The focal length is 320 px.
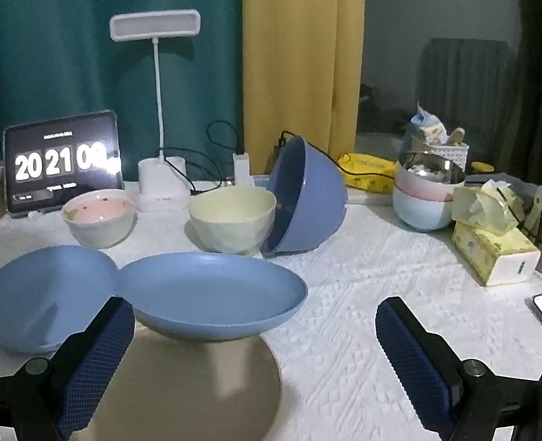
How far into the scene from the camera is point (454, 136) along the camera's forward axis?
56.9 centimetres

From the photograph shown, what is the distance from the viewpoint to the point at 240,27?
54.5 centimetres

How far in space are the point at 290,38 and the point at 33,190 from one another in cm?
55.3

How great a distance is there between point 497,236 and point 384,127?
0.62 meters

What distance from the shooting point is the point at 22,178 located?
0.48 meters

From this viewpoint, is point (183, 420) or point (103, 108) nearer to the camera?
point (183, 420)

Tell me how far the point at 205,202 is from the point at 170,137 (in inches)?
8.44

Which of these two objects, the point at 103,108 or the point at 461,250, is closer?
the point at 461,250

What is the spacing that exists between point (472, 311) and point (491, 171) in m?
0.42

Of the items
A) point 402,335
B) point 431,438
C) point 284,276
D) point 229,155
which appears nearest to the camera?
point 402,335

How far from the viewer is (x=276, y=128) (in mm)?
607

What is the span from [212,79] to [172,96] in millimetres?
86

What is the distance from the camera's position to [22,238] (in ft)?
1.42

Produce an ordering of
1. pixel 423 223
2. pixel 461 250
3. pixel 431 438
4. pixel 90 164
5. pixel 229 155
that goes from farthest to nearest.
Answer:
pixel 229 155
pixel 90 164
pixel 423 223
pixel 461 250
pixel 431 438

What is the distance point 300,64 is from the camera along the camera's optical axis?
53.5cm

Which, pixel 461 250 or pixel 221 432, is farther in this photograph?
pixel 461 250

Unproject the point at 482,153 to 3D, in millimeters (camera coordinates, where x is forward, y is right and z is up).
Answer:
(1152, 906, 273)

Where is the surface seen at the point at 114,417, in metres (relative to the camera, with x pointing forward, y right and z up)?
(0.210, -0.126, -0.166)

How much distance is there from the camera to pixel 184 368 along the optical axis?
10.57 inches

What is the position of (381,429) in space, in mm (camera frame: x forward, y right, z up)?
(214, 92, -170)

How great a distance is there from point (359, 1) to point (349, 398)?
1.971 ft

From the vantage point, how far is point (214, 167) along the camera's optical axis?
2.170 feet

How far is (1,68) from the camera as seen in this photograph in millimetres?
455
